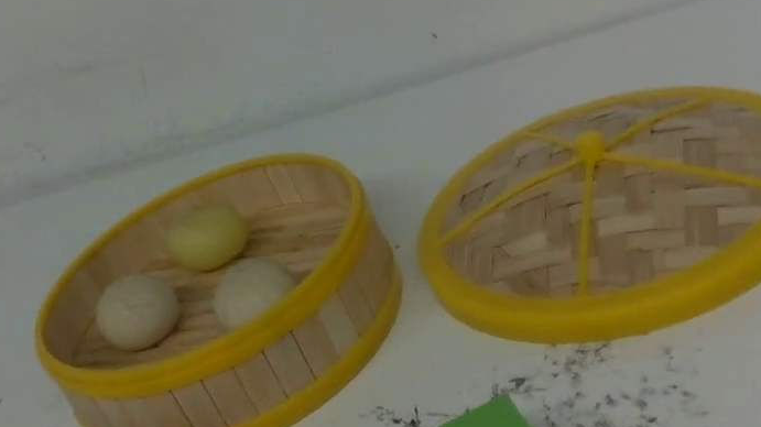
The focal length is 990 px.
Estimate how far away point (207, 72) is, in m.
0.756
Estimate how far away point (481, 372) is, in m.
0.482
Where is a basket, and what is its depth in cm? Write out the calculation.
Location: (226, 396)
Edges: (67, 397), (378, 227)
Size in the image = √((378 - 67)² + (397 - 227)²) = 354 px
True size ≈ 18.6 cm
Distance from the camera = focal length · true size / size in the image = 990 · 18.6 / 354 = 52.0 cm
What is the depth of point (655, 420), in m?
0.415
